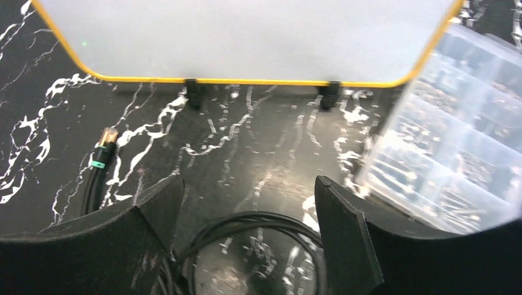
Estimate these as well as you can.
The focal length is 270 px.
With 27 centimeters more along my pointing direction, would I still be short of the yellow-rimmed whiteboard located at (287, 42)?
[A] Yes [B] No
B
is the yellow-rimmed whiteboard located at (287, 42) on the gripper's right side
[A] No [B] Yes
B
